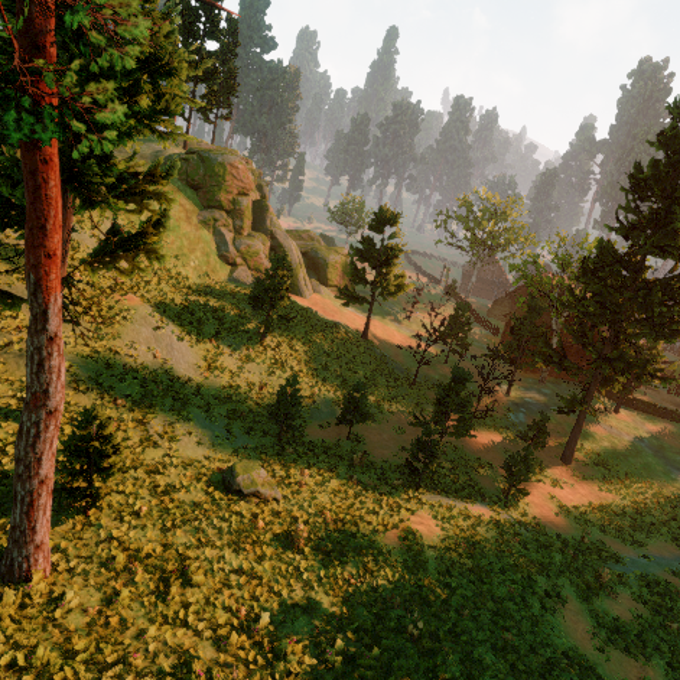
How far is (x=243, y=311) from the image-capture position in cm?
3349

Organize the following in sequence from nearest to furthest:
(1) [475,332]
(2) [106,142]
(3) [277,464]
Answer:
(2) [106,142] → (3) [277,464] → (1) [475,332]

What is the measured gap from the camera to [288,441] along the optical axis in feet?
81.7

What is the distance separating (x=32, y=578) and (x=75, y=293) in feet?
53.7

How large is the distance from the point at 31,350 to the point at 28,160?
3821 mm

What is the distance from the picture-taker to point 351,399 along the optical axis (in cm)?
2638

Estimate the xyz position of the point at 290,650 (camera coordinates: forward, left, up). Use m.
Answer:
(11.87, 1.22, -7.52)

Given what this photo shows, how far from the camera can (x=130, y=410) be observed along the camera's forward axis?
63.1ft

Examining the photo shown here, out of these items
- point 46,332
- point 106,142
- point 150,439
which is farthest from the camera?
point 150,439

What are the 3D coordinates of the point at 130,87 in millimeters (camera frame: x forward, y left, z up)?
(12235, 5804, 7014)

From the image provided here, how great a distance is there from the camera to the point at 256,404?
26.3 metres

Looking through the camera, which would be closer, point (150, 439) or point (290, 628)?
point (290, 628)

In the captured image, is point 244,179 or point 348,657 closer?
point 348,657

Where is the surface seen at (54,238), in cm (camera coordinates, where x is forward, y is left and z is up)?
(870, 550, 197)

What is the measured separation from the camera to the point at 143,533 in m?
14.2

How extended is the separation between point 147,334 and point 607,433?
3499 cm

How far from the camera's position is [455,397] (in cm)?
2665

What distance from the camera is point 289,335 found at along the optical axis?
34.1 m

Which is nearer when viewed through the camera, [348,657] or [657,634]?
[348,657]

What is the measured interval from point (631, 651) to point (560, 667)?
427 centimetres

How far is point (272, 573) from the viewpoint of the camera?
14849 millimetres

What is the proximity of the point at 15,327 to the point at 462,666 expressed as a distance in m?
21.1

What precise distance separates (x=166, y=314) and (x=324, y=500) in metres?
15.1
